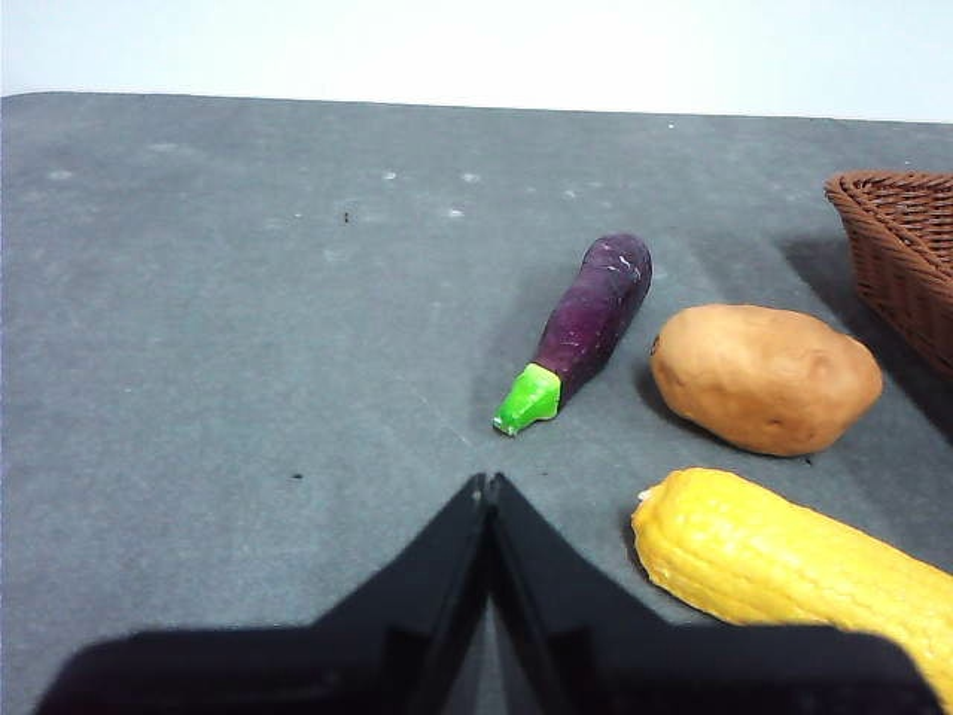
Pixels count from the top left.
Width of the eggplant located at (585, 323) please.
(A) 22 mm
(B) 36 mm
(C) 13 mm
B

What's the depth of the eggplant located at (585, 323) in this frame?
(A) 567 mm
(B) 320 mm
B

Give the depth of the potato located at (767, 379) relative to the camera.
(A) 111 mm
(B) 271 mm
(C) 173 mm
B

